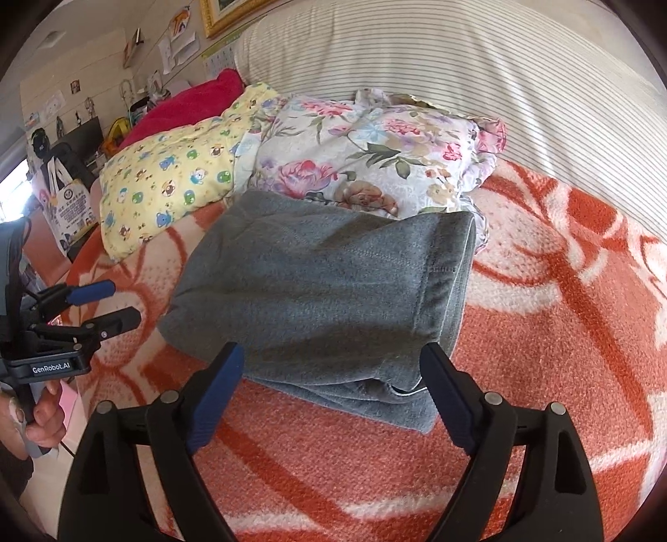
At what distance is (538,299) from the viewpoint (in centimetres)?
22.2

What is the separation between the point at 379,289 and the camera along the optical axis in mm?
204

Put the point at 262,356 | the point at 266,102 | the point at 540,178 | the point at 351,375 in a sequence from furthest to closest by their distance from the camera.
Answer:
the point at 266,102 > the point at 540,178 > the point at 262,356 > the point at 351,375

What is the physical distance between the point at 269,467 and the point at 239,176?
44.3cm

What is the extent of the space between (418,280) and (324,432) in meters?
0.15

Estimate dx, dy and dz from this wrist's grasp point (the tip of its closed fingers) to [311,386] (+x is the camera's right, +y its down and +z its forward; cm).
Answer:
(-1.6, 4.8, 5.1)

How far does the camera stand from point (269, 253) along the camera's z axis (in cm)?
24.1

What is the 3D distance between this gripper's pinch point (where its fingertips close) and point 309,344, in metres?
0.07

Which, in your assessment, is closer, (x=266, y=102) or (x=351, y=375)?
(x=351, y=375)

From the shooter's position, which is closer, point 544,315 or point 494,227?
point 544,315

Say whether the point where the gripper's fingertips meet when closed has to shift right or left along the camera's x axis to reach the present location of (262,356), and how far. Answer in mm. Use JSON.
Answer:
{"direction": "left", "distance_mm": 59}

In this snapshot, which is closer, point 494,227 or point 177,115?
point 494,227

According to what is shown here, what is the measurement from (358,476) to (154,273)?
1.377ft

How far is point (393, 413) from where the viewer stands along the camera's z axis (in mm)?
169

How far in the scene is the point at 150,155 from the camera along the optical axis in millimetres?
388

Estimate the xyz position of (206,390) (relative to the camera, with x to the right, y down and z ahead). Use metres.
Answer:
(-0.041, 0.038, 0.071)

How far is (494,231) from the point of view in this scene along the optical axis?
0.30m

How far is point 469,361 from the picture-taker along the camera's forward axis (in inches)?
7.97

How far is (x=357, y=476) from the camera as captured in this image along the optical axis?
0.16 meters

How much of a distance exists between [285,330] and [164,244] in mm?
343

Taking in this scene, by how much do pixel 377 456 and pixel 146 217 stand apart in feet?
1.63

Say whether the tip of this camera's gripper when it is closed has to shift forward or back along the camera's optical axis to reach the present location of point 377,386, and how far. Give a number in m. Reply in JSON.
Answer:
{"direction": "forward", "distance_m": 0.033}

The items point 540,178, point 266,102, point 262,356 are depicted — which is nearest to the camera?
point 262,356

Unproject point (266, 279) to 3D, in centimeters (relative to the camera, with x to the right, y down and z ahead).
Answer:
(-6.1, 0.5, 23.6)

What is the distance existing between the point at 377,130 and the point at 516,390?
0.37 m

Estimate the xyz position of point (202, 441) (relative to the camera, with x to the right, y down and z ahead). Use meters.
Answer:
(-0.040, 0.052, 0.060)

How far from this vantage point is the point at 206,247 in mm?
284
